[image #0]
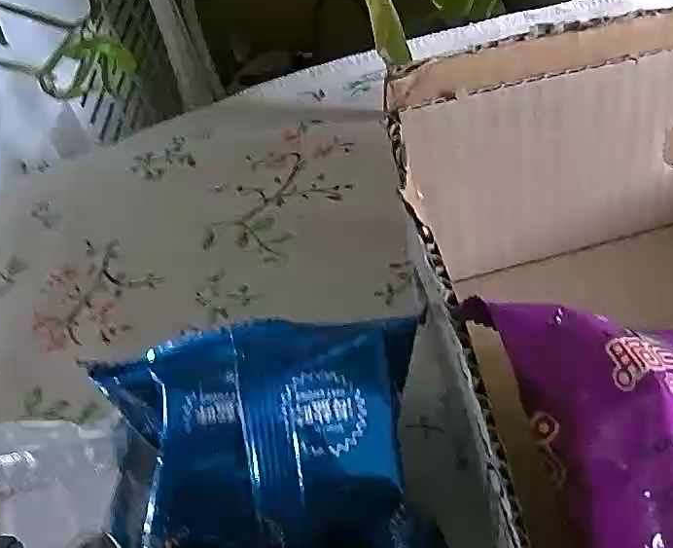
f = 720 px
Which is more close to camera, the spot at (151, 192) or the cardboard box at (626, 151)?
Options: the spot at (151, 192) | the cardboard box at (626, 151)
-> the cardboard box at (626, 151)
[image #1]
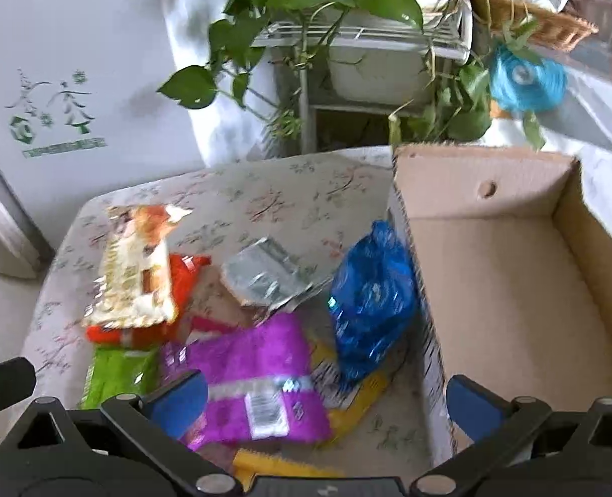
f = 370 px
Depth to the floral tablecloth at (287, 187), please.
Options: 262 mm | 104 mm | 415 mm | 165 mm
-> 415 mm
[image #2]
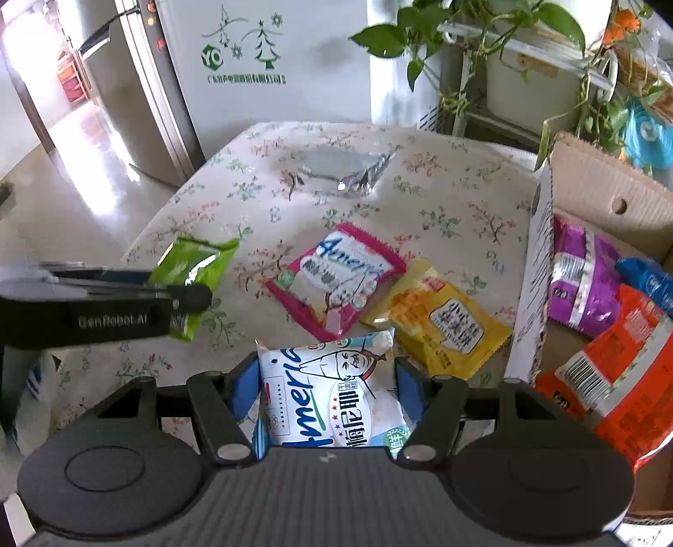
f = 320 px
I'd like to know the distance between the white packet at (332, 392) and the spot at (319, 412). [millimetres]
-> 10 mm
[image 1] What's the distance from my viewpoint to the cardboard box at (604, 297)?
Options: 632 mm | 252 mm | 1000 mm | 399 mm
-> 252 mm
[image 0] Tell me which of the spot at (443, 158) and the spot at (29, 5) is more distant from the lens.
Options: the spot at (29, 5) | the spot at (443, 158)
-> the spot at (29, 5)
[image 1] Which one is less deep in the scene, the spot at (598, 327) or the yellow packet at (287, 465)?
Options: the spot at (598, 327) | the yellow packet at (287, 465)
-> the yellow packet at (287, 465)
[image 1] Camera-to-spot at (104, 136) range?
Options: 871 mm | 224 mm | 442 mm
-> 442 mm
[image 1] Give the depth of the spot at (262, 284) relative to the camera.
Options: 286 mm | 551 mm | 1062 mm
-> 286 mm
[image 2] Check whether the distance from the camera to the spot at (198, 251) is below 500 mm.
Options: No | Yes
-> Yes
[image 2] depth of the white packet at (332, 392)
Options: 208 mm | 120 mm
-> 120 mm
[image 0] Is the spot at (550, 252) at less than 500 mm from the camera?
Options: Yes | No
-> Yes
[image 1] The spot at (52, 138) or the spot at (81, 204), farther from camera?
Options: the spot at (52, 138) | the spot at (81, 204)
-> the spot at (81, 204)
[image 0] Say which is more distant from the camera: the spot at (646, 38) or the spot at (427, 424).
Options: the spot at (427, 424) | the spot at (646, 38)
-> the spot at (427, 424)
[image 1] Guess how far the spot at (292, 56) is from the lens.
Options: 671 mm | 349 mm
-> 349 mm
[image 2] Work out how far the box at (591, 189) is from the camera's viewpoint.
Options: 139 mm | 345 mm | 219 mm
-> 219 mm
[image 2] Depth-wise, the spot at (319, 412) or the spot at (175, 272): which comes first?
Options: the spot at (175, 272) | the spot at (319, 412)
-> the spot at (319, 412)
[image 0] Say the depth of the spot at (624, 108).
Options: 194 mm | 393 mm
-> 194 mm
